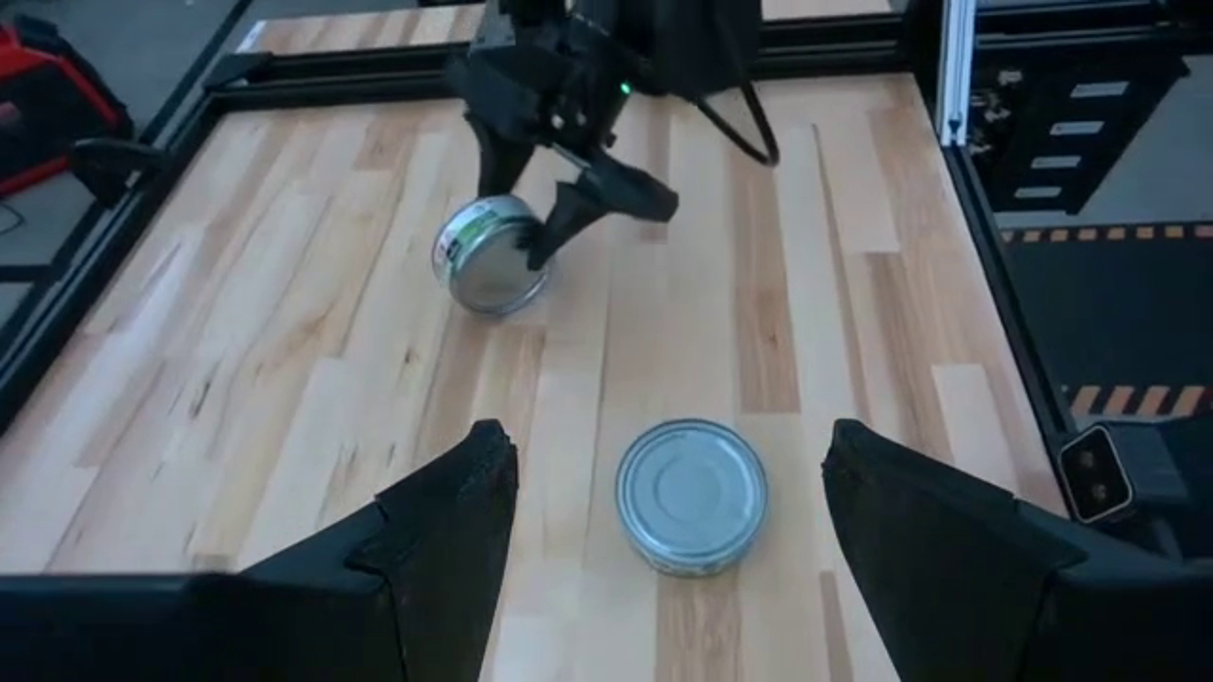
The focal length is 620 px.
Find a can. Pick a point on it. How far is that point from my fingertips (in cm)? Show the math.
Where the fingertips would meet: pixel (669, 453), depth ~ 11.0 cm
Can: pixel (692, 497), depth ~ 34.5 cm
Ahead = object depth - fingertip depth = 34.5 - 11.0 = 23.5 cm
Right of the fingertips ~ 3.5 cm
Down from the fingertips ~ 6.6 cm
Distance = sqrt(ahead**2 + right**2 + down**2) = sqrt(23.5**2 + 3.5**2 + 6.6**2) = 24.7 cm
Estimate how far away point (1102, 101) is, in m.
0.598
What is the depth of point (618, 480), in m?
0.354
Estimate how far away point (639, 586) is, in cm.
35.2
